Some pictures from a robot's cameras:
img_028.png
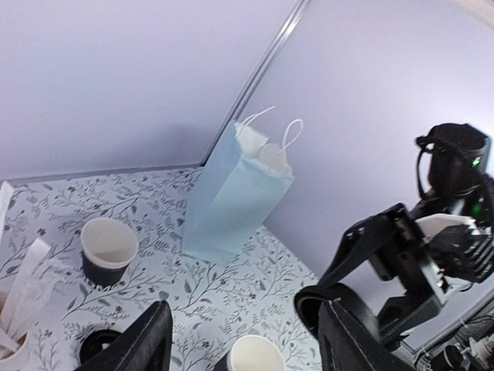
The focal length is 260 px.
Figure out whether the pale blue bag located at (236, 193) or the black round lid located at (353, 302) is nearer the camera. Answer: the black round lid
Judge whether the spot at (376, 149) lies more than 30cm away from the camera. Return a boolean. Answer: true
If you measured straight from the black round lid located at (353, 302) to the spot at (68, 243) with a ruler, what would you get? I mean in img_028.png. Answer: about 46.5cm
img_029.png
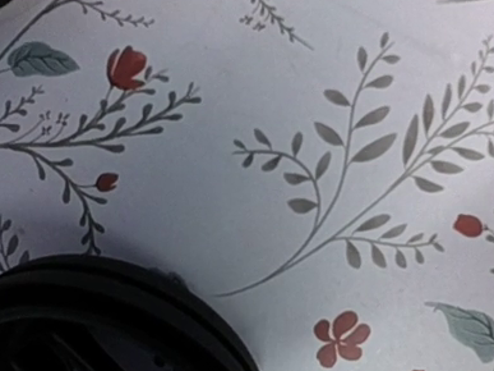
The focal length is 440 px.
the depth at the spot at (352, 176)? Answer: about 11.0cm
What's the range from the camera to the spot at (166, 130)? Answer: about 11.1cm
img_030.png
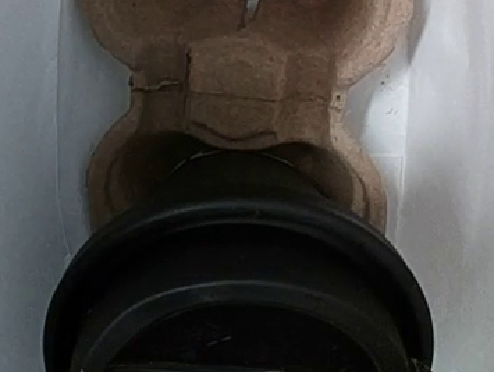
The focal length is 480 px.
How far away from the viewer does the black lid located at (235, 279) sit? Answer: about 7.6cm
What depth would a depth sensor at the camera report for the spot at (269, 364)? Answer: about 8.2cm
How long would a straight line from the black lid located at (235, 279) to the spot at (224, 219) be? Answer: about 1.5cm
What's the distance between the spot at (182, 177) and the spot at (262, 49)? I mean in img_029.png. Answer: about 3.9cm
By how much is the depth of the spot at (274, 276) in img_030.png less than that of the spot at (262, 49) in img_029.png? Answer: 3.1cm
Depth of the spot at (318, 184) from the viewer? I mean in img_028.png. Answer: about 77.7cm
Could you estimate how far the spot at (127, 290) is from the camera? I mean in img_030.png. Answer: about 8.1cm
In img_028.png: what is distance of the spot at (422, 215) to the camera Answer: about 22.4cm
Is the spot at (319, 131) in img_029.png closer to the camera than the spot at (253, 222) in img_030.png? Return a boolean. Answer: false
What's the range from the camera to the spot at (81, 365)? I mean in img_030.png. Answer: about 7.8cm
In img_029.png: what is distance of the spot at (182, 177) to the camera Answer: about 11.2cm
